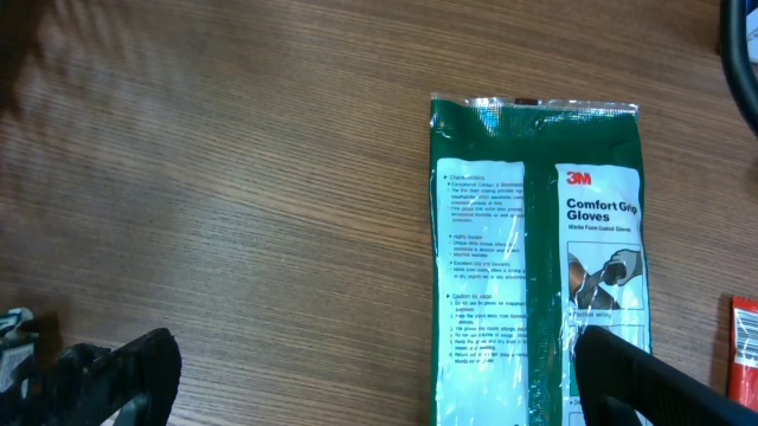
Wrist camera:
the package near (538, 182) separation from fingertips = 17 cm
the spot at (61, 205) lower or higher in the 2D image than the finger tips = higher
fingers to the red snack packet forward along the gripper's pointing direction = 9 cm
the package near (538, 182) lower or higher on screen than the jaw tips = higher
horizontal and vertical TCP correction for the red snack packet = right 22 cm / down 12 cm
